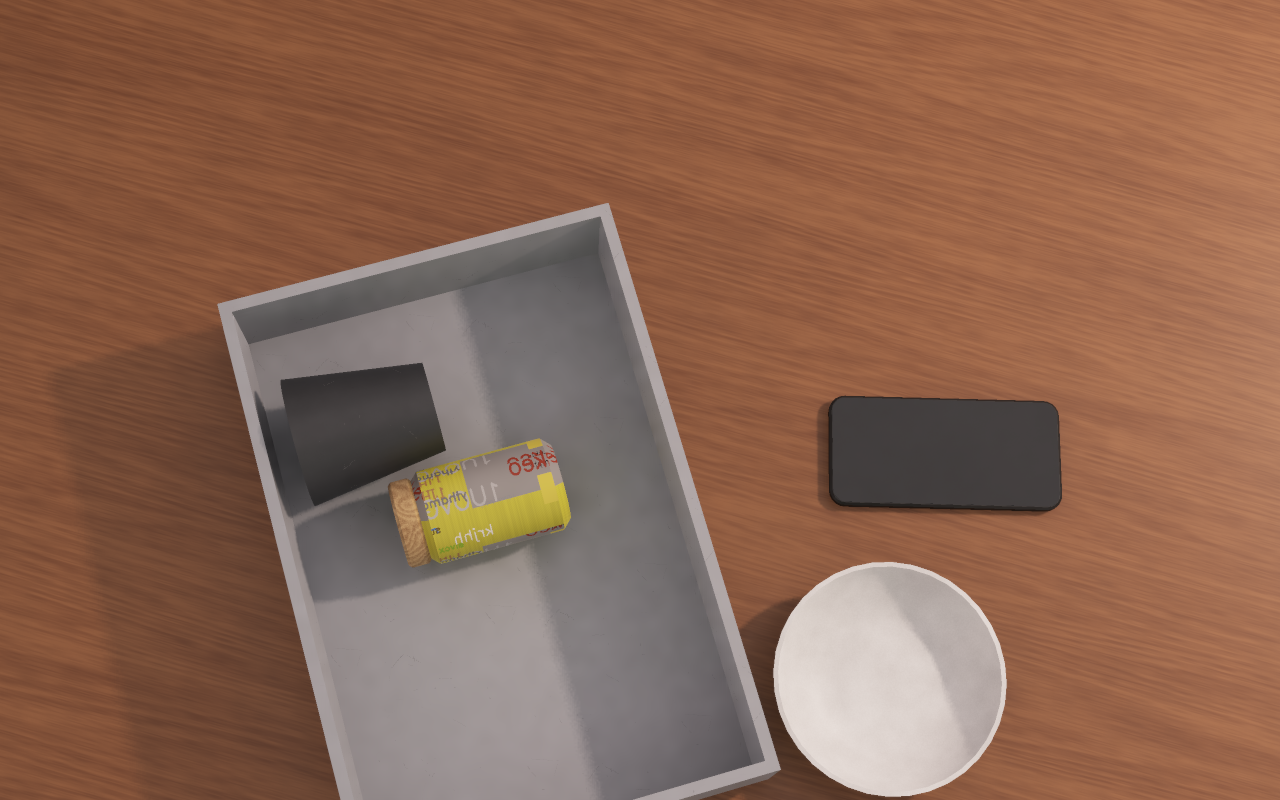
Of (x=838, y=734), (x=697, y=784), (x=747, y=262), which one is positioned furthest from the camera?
(x=747, y=262)

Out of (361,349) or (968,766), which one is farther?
(361,349)

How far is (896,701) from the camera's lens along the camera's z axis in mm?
1294

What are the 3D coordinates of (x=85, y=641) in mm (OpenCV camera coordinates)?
(-358, 156, 1287)

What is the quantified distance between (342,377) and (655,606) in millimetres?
252

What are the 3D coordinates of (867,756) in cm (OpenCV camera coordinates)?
(14.6, 22.9, 128.0)

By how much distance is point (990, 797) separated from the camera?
4.214 feet

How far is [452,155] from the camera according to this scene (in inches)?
54.51

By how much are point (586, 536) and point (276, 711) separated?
230 millimetres

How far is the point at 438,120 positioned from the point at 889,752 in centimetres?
53.0

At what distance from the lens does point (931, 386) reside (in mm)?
1355

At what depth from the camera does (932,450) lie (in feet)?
4.379

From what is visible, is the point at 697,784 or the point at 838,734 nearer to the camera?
the point at 697,784

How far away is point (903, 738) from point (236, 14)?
0.680 m

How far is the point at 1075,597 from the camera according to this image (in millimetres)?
1321

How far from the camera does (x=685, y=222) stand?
1379 mm

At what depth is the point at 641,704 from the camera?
128.8 cm
